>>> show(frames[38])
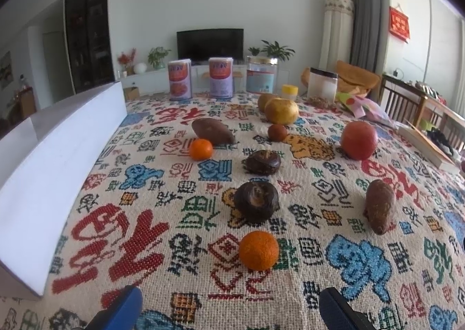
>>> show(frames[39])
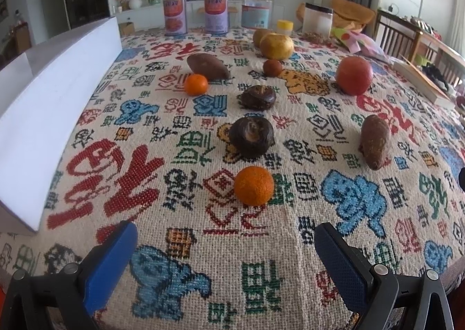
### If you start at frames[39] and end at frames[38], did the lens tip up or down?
up

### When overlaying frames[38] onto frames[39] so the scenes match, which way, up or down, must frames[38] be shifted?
up

